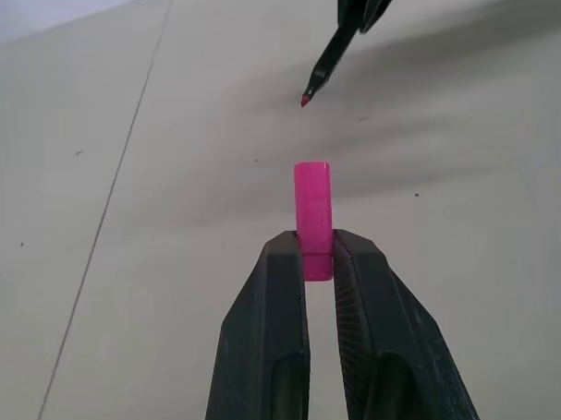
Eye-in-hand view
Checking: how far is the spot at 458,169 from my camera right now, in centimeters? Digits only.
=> 20.9
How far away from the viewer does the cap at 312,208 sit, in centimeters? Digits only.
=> 9.7
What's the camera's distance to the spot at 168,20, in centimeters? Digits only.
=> 48.7
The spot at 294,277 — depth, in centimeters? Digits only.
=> 7.3
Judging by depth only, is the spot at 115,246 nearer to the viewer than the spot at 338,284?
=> no
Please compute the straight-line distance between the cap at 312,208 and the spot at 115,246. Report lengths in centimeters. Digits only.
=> 20.7
